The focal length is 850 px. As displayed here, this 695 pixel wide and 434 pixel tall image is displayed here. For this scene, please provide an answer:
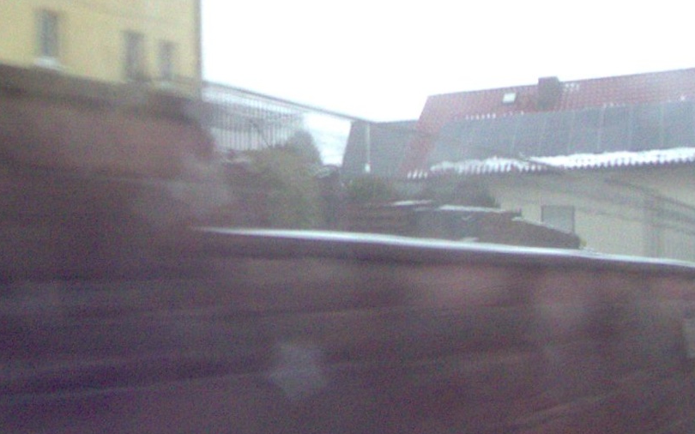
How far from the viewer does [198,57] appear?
2.64 m

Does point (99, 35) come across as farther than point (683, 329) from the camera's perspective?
No

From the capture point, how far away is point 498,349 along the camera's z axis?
3.32m

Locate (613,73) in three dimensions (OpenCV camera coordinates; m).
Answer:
(10.95, -5.79, 39.46)

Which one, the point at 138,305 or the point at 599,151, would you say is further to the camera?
the point at 599,151

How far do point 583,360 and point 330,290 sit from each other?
1759mm

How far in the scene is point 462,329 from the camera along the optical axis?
317cm

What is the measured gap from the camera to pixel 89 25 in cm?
240

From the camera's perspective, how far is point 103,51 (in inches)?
84.2

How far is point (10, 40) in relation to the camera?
6.30ft

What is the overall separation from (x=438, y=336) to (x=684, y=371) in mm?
2717

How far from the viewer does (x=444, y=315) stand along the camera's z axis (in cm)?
307

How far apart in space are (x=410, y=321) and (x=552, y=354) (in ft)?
3.29

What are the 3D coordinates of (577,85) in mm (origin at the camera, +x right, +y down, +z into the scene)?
(9488, -5333, 39418)

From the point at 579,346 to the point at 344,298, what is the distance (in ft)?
5.51

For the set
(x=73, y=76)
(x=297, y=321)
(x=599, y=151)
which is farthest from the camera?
(x=599, y=151)

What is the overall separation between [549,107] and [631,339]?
3455 centimetres

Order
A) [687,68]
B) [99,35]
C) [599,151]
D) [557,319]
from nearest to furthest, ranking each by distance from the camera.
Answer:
[99,35] → [557,319] → [599,151] → [687,68]

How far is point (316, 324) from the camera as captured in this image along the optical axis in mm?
2514

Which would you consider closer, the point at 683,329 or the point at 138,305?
the point at 138,305

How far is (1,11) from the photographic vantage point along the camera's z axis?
84.7 inches

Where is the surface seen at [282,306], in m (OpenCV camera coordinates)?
(-0.19, 0.24, 2.41)

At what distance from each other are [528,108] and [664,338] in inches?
1370
